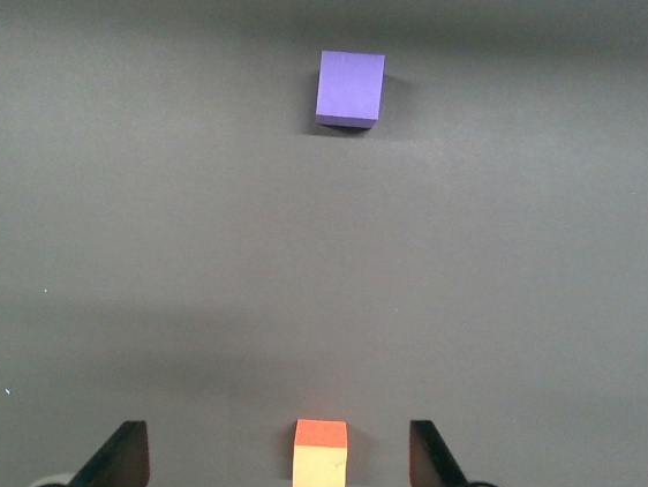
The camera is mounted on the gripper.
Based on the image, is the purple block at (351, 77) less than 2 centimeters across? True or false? False
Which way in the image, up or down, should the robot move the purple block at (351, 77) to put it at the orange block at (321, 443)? Down
